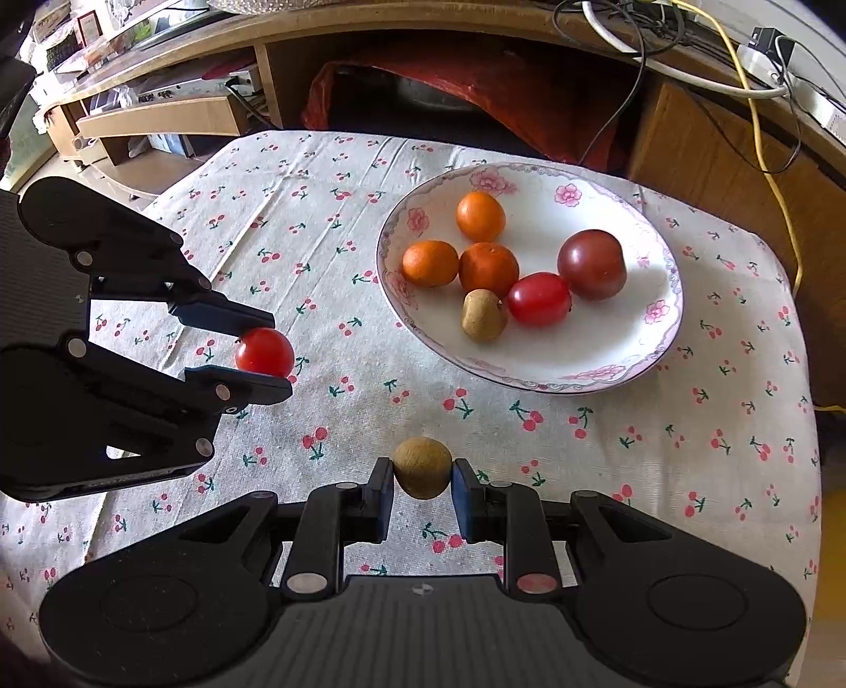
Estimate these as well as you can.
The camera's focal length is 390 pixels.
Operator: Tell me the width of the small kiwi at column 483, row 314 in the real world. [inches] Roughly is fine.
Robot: 1 in.
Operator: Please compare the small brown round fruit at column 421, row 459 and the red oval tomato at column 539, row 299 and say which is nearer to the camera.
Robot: The small brown round fruit.
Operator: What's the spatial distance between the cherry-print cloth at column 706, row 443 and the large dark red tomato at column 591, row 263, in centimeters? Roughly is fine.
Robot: 12 cm.
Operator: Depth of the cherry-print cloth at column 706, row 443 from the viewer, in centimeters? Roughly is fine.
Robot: 17 cm.
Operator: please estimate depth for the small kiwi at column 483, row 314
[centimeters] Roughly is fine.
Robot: 18 cm.
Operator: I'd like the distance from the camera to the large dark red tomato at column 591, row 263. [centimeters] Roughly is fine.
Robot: 19 cm.
